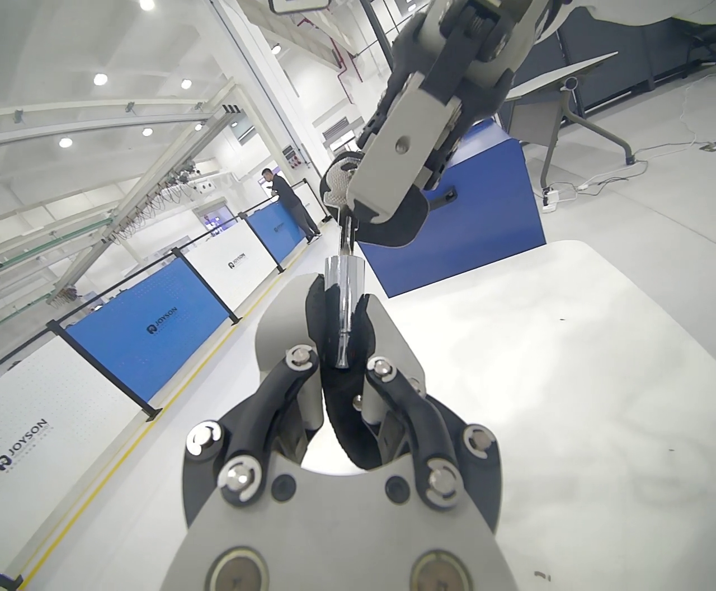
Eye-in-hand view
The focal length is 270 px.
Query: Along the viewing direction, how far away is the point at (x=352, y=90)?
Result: It's 5.91 m away.
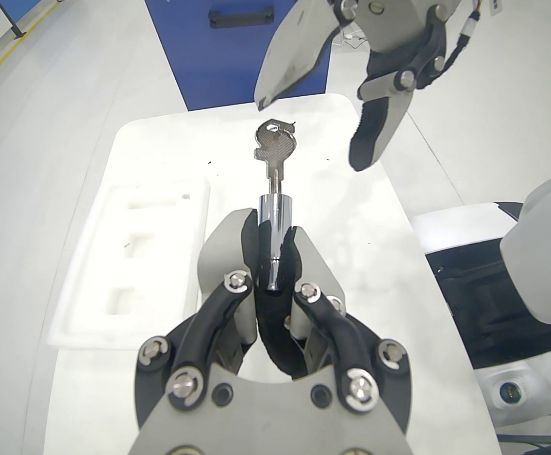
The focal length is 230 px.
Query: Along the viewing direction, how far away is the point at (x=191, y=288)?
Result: It's 0.34 m away.
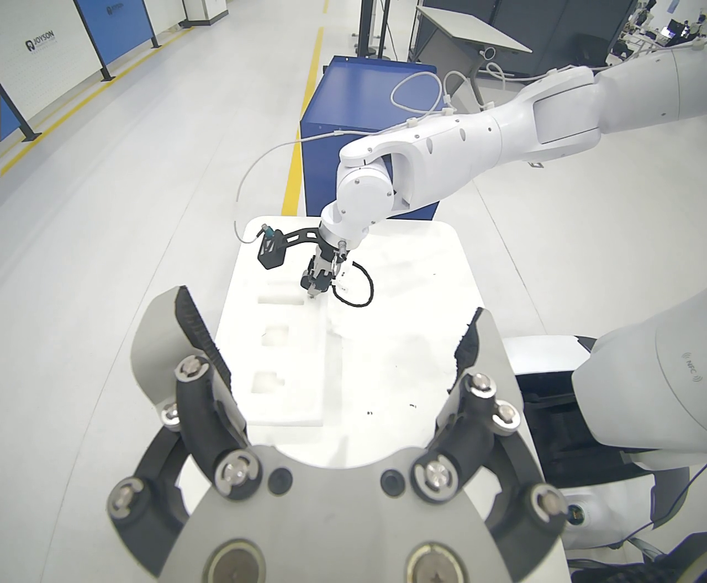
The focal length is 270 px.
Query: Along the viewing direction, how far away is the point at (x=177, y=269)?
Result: It's 1.40 m away.
